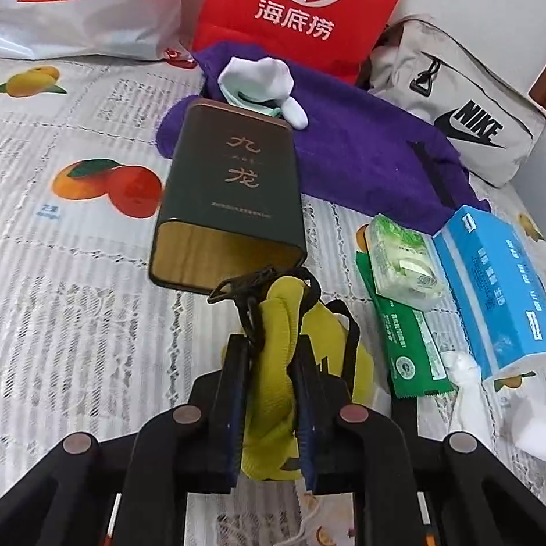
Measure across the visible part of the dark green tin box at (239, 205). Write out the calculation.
Real span ≈ 7.6 cm
Endpoints: (164, 188), (303, 220)
Span in pixels = √((303 - 164)² + (220 - 188)²) = 143 px
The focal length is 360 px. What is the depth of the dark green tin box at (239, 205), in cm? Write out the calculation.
Depth = focal length × real span / span in pixels = 360 × 7.6 / 143 = 19.1 cm
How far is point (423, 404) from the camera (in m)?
0.220
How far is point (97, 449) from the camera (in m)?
0.061
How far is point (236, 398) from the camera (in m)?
0.081
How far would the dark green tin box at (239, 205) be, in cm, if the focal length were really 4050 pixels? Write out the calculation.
Depth = focal length × real span / span in pixels = 4050 × 7.6 / 143 = 215.2 cm
